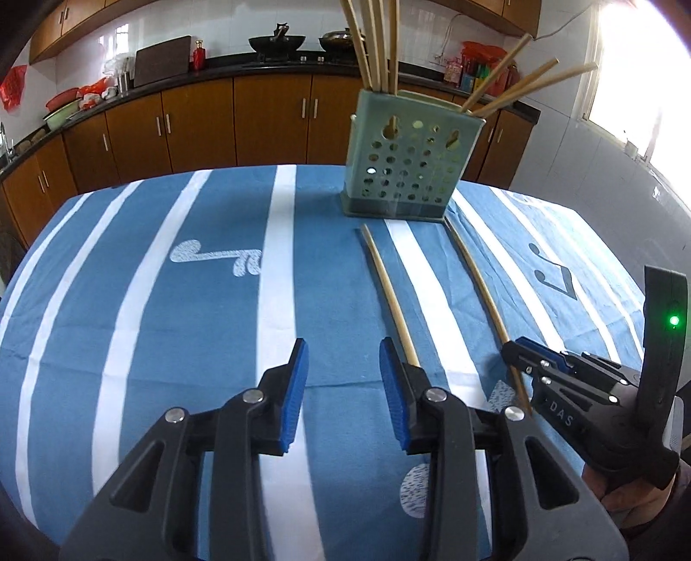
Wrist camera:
Q: How much distance separates the camera from point (266, 190)?
A. 12.6 in
B. 23.4 in
A: A
Q: What's the depth of point (558, 209) in this frame?
A. 37.8 in
B. 18.9 in
C. 9.5 in
A: B
Q: Is point (494, 91) less than 30 in away from where the picture was taken?
A. Yes
B. No
A: B
Q: What's the range from the camera to point (268, 152)?
A. 13.3 in
B. 25.6 in
C. 6.9 in
D. 49.1 in
A: D
Q: How far away from the viewer does point (378, 259) sit?
A. 6.4 in
B. 14.7 in
C. 4.2 in
D. 9.7 in
A: D
Q: how far away is point (427, 312) from the camera in this shot
A. 4.0 in
B. 8.5 in
A: B
